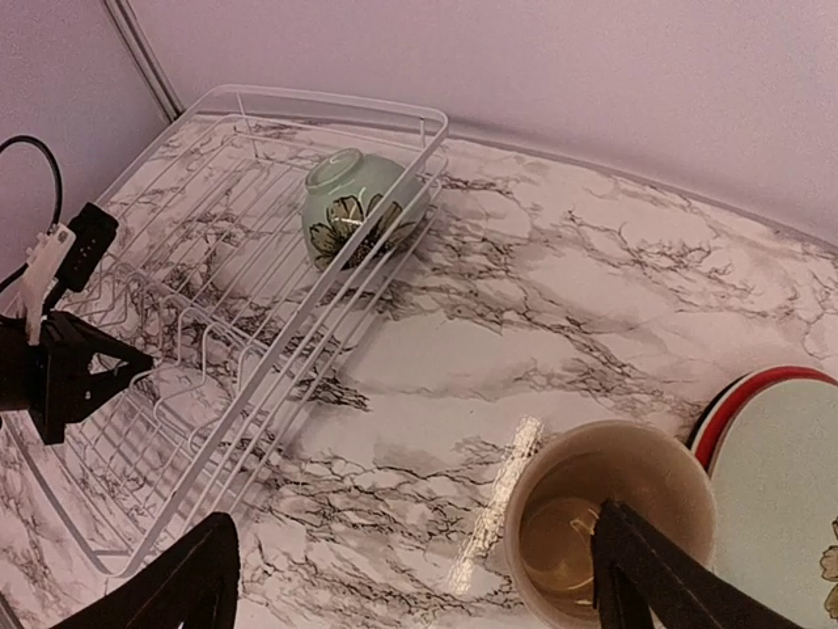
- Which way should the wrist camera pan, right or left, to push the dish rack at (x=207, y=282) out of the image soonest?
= right
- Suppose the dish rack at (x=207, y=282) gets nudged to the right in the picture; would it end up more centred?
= yes
